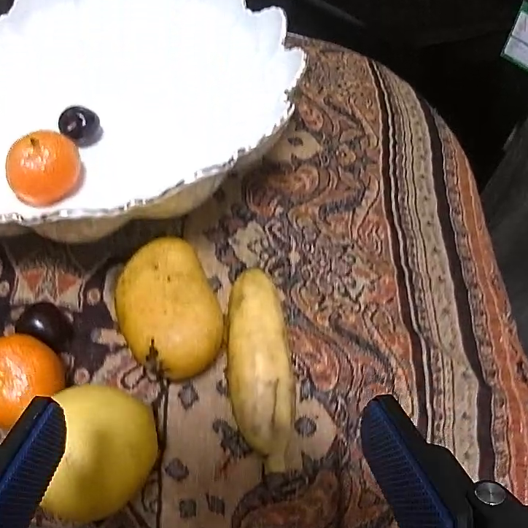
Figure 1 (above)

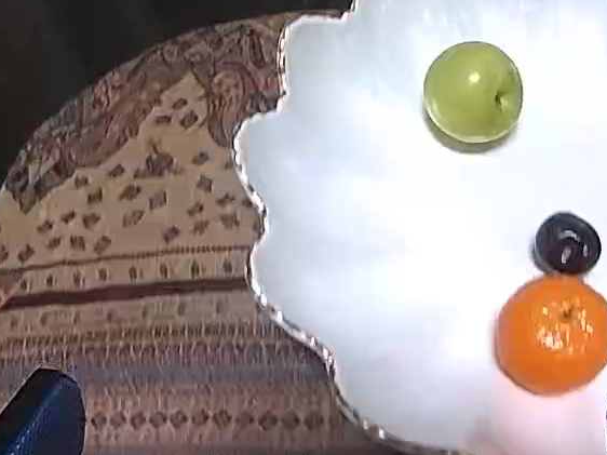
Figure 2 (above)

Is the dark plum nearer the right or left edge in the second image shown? Right.
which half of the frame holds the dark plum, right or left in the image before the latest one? Left.
